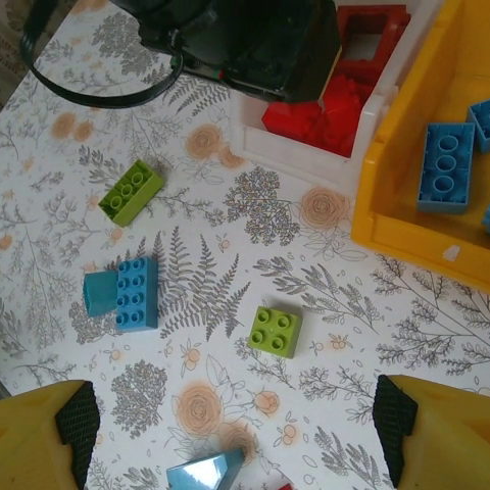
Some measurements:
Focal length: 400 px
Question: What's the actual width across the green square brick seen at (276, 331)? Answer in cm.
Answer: The width across the green square brick seen at (276, 331) works out to 3.5 cm.

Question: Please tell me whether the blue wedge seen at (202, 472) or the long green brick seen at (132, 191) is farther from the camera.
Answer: Between the blue wedge seen at (202, 472) and the long green brick seen at (132, 191), the one lying at greater depth is the long green brick.

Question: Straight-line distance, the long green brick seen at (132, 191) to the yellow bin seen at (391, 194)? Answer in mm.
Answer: The actual distance between the long green brick seen at (132, 191) and the yellow bin seen at (391, 194) is close to 239 mm.

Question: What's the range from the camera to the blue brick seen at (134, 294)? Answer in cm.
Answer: Measured from the camera, the blue brick seen at (134, 294) is 35.2 cm away.

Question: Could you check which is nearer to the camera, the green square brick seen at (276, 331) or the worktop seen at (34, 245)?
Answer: Between the green square brick seen at (276, 331) and the worktop seen at (34, 245), the one more in the foreground is the green square brick.

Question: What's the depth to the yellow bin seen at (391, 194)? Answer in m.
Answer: The yellow bin seen at (391, 194) sits 0.297 m from the camera.

